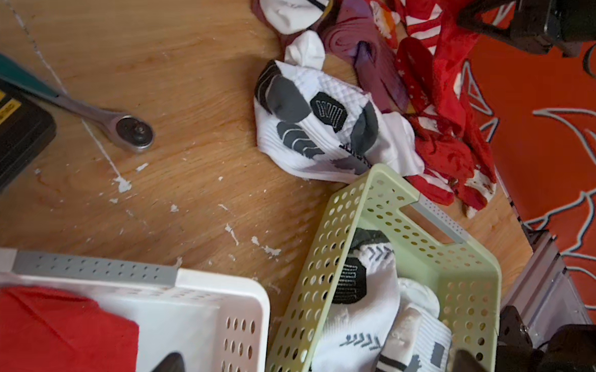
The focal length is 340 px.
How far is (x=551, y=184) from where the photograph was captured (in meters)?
0.60

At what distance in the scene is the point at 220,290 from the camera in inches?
8.91

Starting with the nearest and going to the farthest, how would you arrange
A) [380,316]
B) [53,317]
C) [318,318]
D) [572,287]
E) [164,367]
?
[164,367]
[53,317]
[318,318]
[380,316]
[572,287]

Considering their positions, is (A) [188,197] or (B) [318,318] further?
(A) [188,197]

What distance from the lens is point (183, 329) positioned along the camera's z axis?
0.28 metres

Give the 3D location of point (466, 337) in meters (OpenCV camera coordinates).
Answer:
(0.188, 0.156, 0.374)

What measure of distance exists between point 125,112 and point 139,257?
11.9 centimetres

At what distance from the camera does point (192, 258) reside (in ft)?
1.00

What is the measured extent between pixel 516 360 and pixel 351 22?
435mm

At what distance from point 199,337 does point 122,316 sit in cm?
6.1

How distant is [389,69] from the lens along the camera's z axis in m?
0.47

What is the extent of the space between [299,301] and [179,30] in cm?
27.8

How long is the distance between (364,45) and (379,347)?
340mm

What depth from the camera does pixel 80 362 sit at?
23.4cm

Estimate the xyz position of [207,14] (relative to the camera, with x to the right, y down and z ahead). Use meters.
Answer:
(-0.097, -0.175, 0.372)

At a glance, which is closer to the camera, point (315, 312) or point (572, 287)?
point (315, 312)

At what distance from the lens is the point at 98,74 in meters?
0.30

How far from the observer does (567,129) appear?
1.824ft

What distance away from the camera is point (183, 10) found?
0.36 metres

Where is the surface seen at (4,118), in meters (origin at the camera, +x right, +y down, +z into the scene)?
(-0.199, -0.043, 0.242)

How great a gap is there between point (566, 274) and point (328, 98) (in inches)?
23.00

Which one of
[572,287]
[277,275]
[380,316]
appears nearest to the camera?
[380,316]
